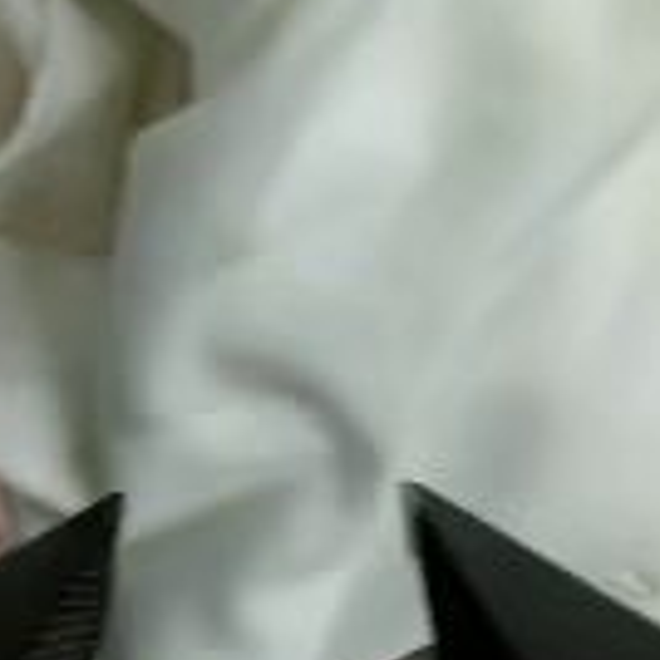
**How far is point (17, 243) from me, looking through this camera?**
24.2 cm

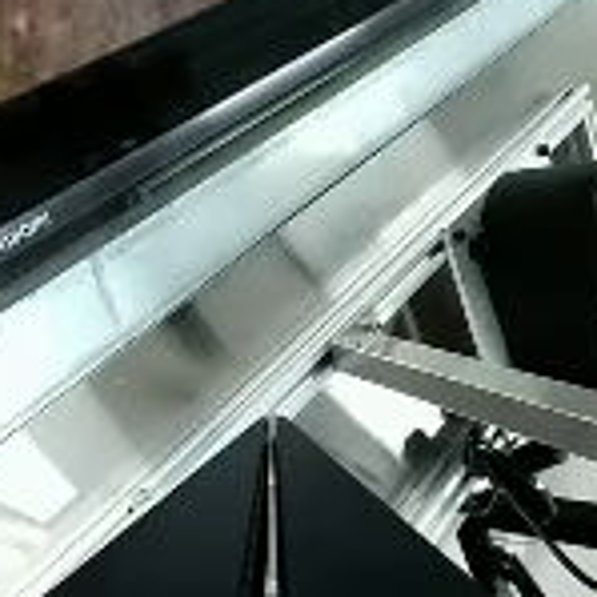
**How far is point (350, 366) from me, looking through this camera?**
46.9 cm

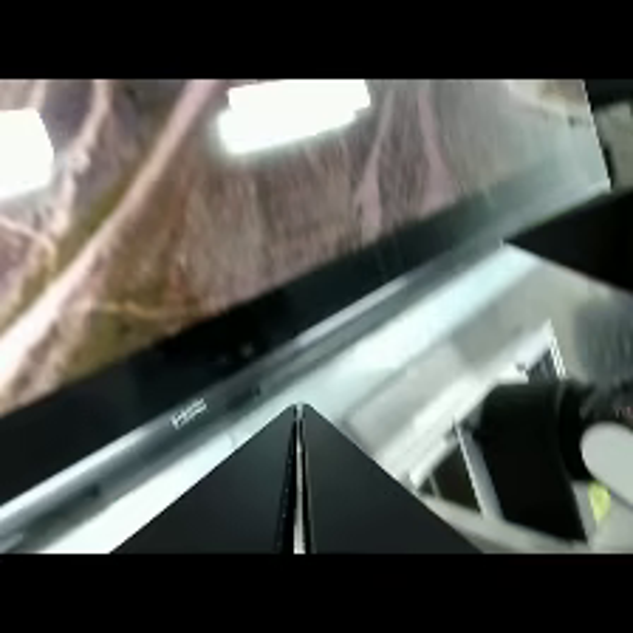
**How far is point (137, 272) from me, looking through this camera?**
42.2 cm

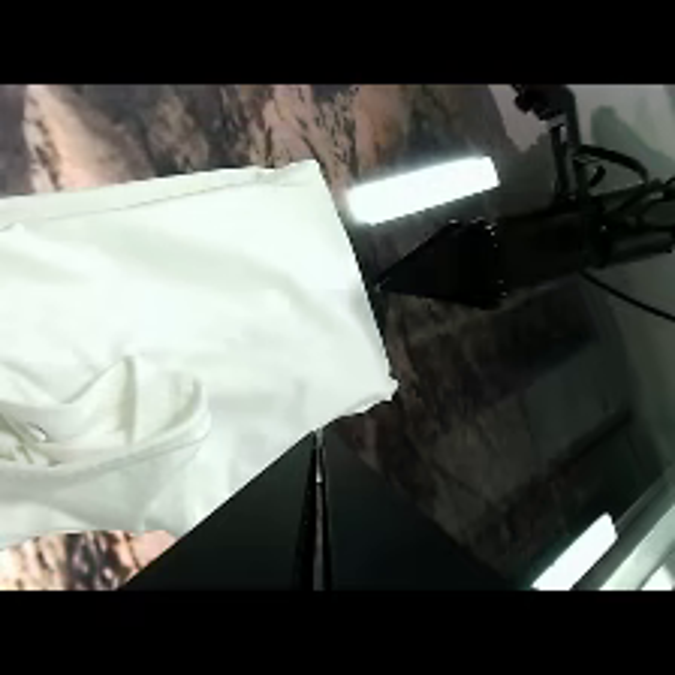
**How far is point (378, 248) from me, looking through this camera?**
64.0 cm

